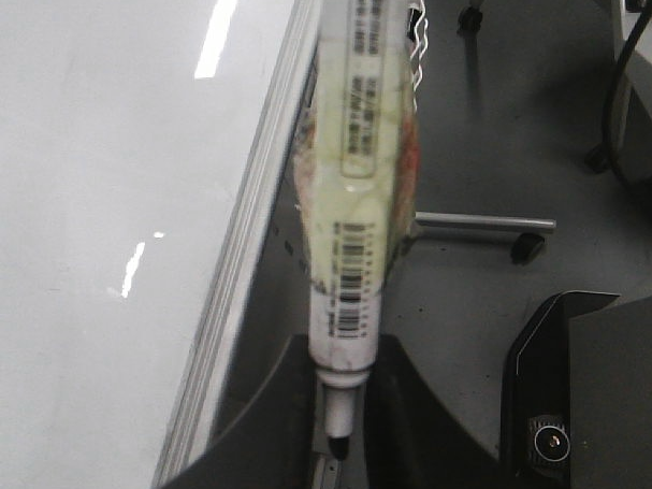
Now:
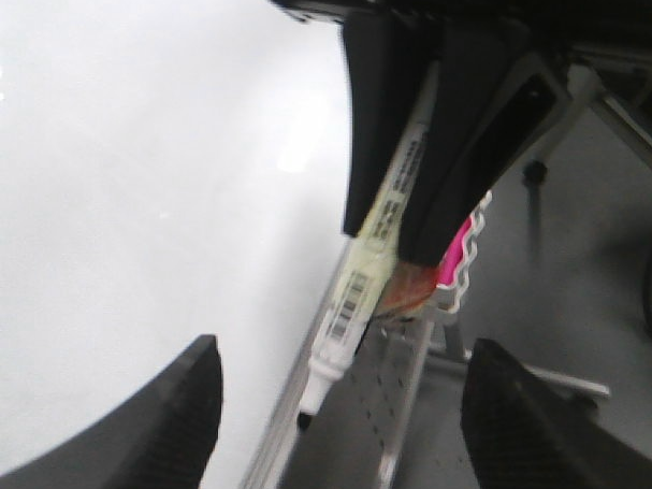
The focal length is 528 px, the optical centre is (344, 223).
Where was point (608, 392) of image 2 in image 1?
[554, 225]
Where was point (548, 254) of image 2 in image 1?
[488, 102]
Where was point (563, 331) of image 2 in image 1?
[508, 178]
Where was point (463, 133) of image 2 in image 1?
moved
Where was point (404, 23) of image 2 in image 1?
out of view
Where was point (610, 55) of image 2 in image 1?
moved
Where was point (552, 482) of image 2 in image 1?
on the gripper
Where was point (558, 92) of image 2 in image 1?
moved
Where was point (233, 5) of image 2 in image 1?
out of view
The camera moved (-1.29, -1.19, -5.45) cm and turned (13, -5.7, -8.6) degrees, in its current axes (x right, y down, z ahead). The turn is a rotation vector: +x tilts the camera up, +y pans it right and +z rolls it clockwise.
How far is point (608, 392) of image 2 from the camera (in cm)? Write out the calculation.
In image 1: (554, 225)
Lens distortion: small
Without the rotation = (554, 225) rotated by (-13, 5.7, 8.6) degrees = (614, 388)
Disparity in x = 614 − 608 = 6 px, too small to triangulate
Depth ≈ 110.3 cm
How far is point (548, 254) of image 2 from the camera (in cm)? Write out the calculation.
In image 1: (488, 102)
Lens distortion: small
Without the rotation = (488, 102) rotated by (-13, 5.7, 8.6) degrees = (550, 249)
Disparity in y = 249 − 254 = -5 px, too small to triangulate
Depth ≈ 134.7 cm
